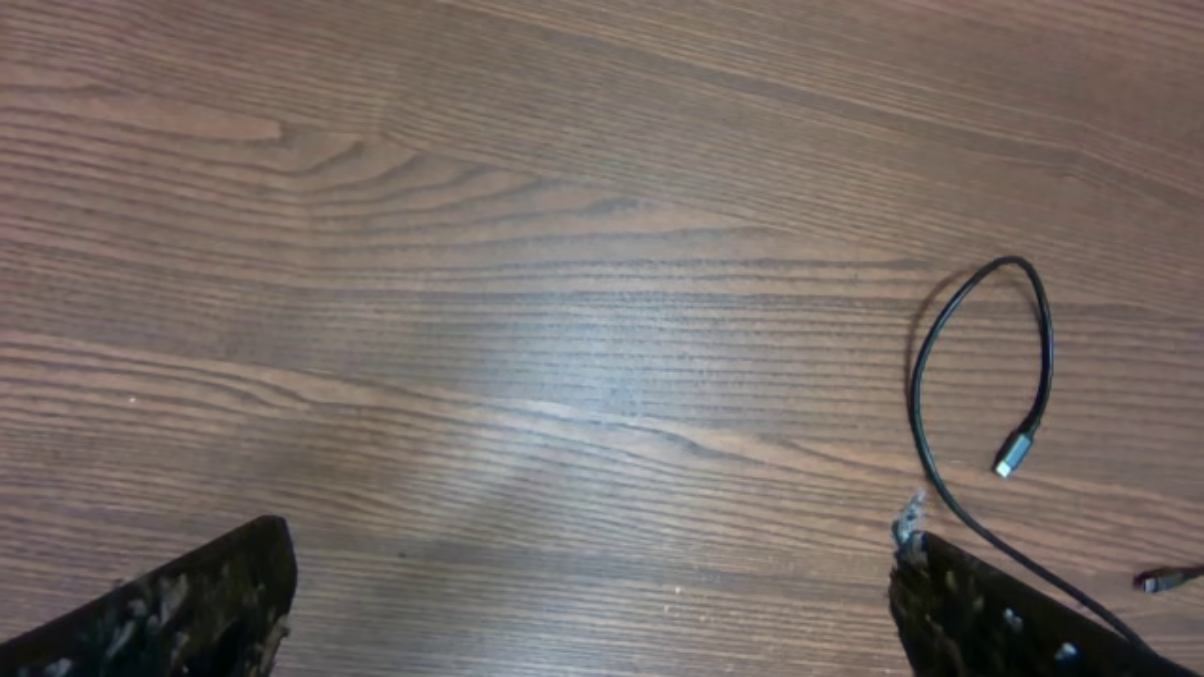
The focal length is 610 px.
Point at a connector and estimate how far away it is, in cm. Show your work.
Pixel: (1018, 444)
Edge pixels: (999, 472), (1025, 433)
Span in the image = sqrt((1025 - 999)^2 + (472 - 433)^2) = 47 px
Real span: about 2.9 cm
Distance from the camera = focal length * real span / span in the image = 610 * 2.9 / 47 = 37.6 cm
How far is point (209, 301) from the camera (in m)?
0.287
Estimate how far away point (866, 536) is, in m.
0.339
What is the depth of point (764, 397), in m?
0.339
